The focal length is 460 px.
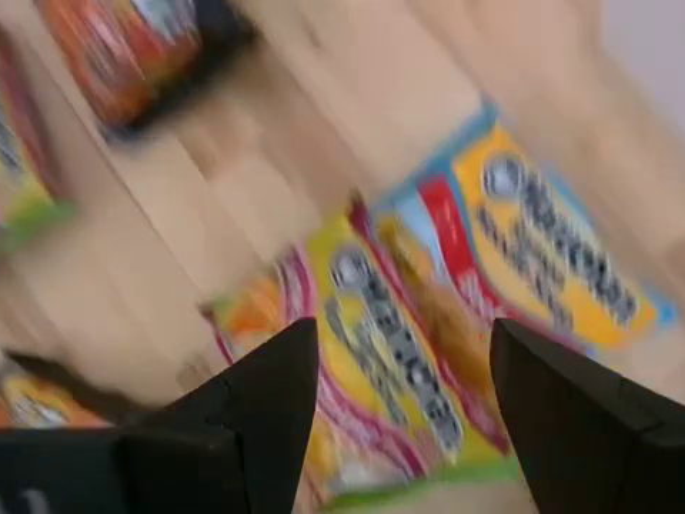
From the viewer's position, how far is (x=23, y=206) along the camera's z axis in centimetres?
27.0

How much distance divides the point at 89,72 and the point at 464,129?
0.21m

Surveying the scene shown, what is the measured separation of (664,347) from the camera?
228 millimetres

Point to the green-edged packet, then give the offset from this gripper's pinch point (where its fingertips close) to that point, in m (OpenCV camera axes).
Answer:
[387,359], offset (0.003, 0.024, 0.087)

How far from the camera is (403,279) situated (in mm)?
208

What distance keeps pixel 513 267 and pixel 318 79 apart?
155 mm

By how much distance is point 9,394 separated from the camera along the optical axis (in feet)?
0.87

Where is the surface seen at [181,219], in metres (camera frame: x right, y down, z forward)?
(-0.098, -0.023, 0.286)

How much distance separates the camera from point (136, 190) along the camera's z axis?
293 mm

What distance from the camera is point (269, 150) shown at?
0.904 feet

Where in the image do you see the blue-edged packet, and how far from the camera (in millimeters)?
(558, 257), 209 millimeters

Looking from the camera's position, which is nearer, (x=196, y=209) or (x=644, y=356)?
(x=644, y=356)

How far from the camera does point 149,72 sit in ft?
0.82

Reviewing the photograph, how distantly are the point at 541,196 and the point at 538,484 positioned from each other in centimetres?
15.9

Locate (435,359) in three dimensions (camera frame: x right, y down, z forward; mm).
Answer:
(42, 45, 201)

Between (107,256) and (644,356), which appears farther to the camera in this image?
(107,256)

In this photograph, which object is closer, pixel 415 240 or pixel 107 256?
pixel 415 240

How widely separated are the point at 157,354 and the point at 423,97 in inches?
8.67

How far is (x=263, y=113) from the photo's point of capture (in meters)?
0.28
